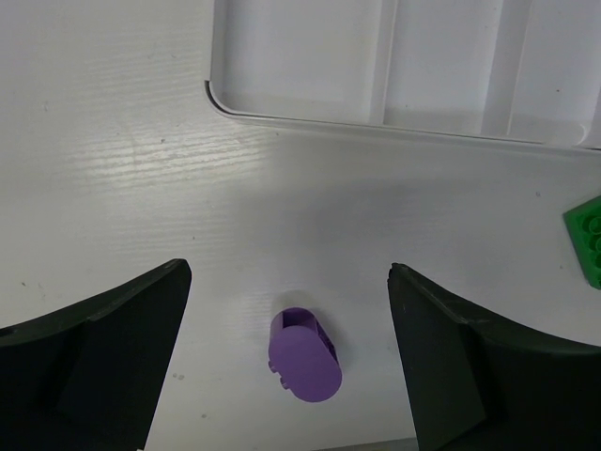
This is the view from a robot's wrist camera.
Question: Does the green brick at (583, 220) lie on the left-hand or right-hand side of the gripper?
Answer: right

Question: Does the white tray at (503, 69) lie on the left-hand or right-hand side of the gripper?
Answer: right

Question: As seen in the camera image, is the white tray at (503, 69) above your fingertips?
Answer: yes

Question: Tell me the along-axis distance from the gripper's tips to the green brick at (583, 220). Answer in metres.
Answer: 0.094 metres

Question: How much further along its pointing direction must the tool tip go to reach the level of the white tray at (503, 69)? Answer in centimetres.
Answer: 15.9 centimetres

